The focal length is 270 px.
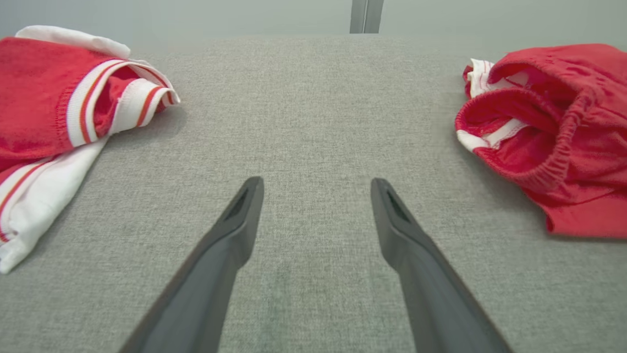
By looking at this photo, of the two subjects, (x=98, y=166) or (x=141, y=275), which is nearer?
(x=141, y=275)

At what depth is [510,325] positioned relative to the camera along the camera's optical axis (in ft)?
0.412

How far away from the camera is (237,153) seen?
0.191 metres

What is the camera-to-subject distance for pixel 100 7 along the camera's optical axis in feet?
1.986

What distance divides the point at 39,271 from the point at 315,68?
266mm

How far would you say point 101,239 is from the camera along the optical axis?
15.0 centimetres

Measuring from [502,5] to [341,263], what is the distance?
0.775 meters

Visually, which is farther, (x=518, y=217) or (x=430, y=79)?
(x=430, y=79)

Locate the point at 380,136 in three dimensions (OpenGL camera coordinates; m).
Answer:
(0.051, 0.030, -0.201)

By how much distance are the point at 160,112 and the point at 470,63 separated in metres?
0.312

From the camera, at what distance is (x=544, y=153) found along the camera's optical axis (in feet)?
0.516

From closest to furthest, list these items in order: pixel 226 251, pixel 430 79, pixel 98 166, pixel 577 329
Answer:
1. pixel 226 251
2. pixel 577 329
3. pixel 98 166
4. pixel 430 79

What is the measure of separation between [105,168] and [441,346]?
222mm

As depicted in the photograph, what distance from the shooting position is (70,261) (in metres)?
0.142

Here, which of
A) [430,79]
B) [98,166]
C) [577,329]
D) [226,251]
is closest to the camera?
[226,251]

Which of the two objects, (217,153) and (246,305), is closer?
(246,305)

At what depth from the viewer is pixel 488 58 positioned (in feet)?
0.964

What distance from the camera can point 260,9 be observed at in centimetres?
62.0

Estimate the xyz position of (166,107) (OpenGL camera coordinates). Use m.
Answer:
(-0.130, 0.061, -0.232)

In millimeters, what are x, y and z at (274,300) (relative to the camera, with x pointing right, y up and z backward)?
(-19, -61, -131)

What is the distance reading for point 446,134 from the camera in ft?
0.663

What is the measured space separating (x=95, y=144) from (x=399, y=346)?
236 millimetres

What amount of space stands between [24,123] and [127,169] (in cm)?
7.0
